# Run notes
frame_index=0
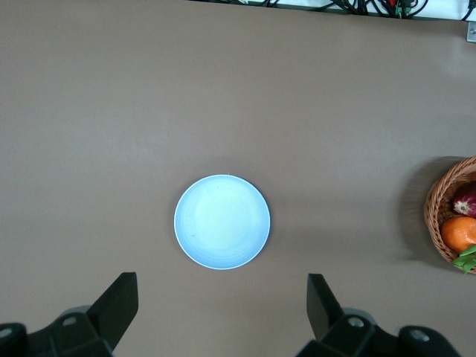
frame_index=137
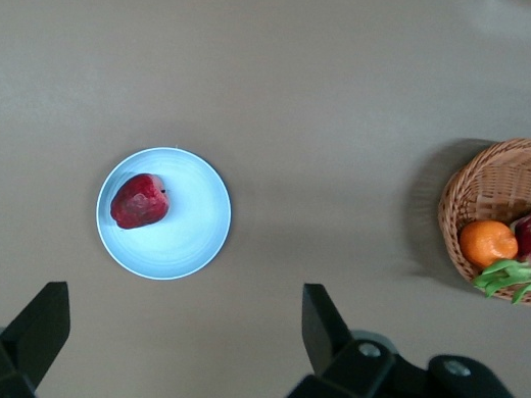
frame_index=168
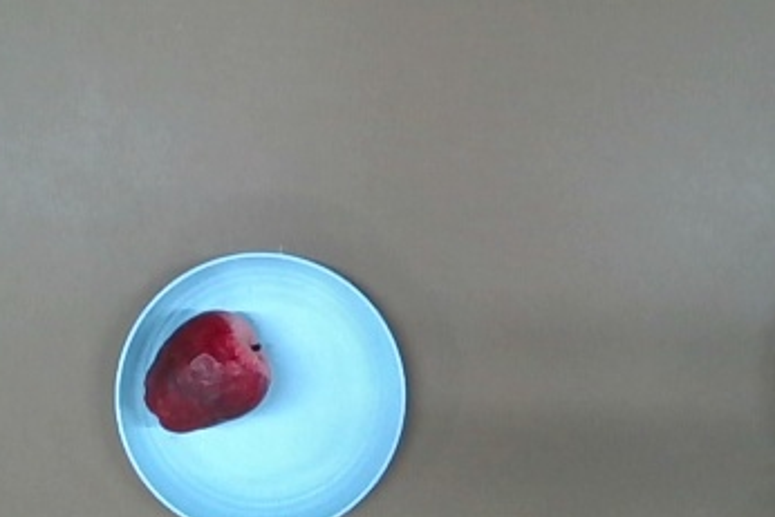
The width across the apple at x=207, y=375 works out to 8 cm.
